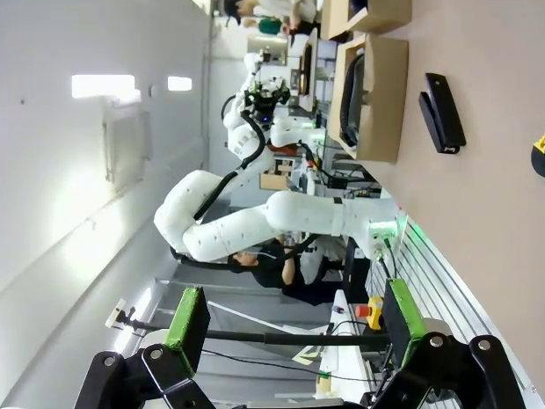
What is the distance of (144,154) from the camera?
128.78 inches

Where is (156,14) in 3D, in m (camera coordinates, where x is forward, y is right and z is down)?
(3.055, -1.333, -2.171)

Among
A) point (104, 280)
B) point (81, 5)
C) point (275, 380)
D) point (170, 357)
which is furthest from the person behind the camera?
point (275, 380)

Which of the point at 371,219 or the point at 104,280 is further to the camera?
the point at 104,280

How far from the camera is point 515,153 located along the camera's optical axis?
252 mm

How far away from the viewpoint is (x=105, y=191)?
254.3 centimetres

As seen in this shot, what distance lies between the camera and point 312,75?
85.88 inches

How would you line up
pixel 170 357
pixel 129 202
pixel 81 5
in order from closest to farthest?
pixel 170 357 → pixel 81 5 → pixel 129 202

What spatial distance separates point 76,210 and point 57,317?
811 mm

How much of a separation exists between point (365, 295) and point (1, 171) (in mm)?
2627

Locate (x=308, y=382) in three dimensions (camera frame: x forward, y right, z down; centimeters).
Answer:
(364.5, 45.0, 226.1)

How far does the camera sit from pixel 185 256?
977mm

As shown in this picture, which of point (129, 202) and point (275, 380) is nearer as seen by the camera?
point (129, 202)

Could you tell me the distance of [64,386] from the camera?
5.840 feet

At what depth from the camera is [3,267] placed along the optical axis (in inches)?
53.17

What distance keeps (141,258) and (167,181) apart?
3.586 feet

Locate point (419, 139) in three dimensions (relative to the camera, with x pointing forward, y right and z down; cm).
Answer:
(48.9, 24.5, -10.9)

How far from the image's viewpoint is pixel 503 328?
24.6 cm

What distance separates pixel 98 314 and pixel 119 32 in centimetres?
254.8

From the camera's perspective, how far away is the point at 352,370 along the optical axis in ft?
2.877

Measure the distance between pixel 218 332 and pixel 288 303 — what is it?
405.1 cm

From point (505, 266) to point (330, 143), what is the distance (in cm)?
215.6

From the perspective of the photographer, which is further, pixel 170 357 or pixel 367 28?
pixel 367 28
